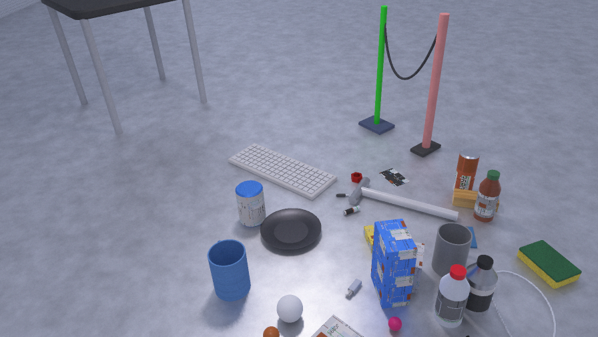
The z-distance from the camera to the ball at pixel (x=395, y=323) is 88 cm.
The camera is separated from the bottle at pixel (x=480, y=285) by 86 cm.
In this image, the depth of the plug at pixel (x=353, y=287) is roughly 98 cm.
